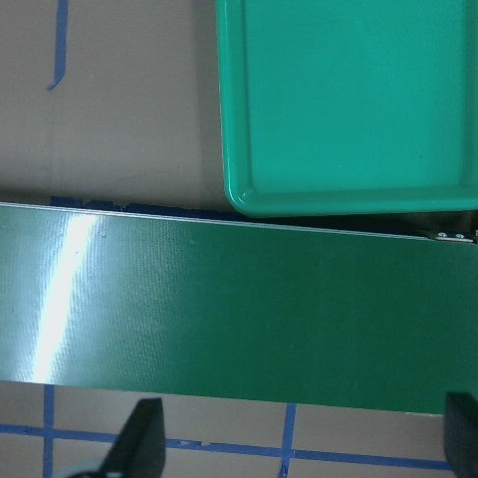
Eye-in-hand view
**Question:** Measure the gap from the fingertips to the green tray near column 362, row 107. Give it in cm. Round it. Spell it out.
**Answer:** Thirty-three centimetres.

